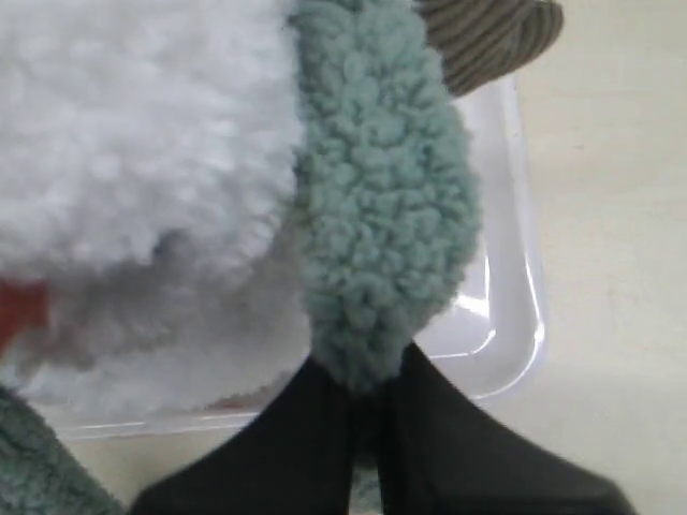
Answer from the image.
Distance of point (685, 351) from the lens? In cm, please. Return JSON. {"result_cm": 21.1}
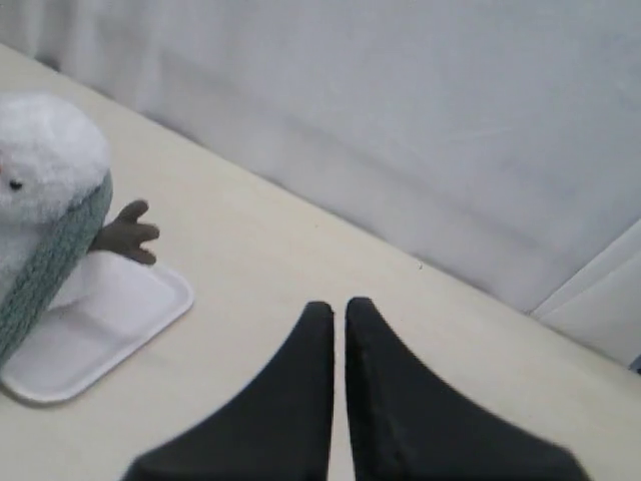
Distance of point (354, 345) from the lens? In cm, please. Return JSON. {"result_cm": 9.4}
